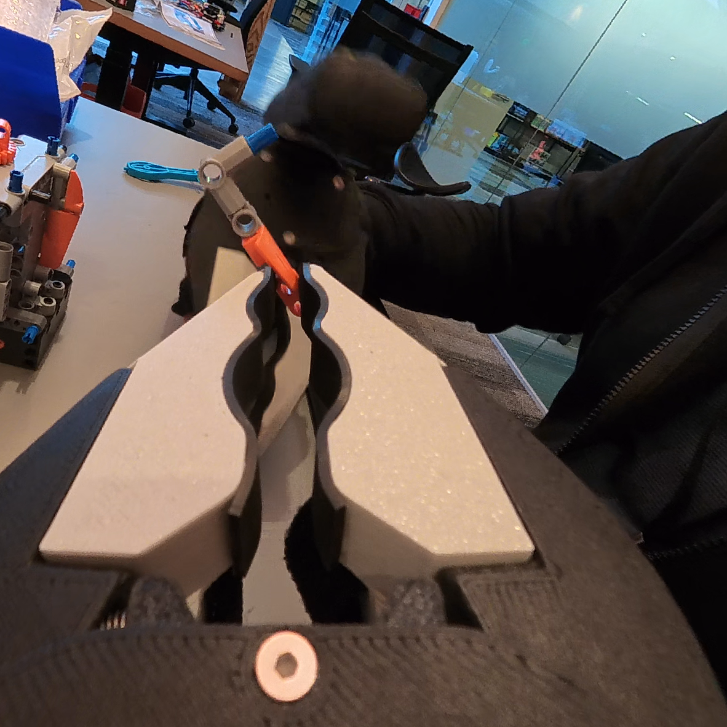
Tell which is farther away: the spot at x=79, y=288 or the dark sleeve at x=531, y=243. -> The dark sleeve at x=531, y=243, it's more distant.
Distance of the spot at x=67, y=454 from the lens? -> That's 7.2 centimeters.
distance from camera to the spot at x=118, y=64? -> Its depth is about 135.3 centimeters.
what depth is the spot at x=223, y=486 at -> Depth: 7.1 centimeters.
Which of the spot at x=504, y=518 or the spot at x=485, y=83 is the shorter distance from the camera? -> The spot at x=504, y=518, it seems.
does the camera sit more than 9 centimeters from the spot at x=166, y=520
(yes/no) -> no
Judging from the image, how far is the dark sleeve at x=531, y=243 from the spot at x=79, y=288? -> 35.5 centimeters or so.
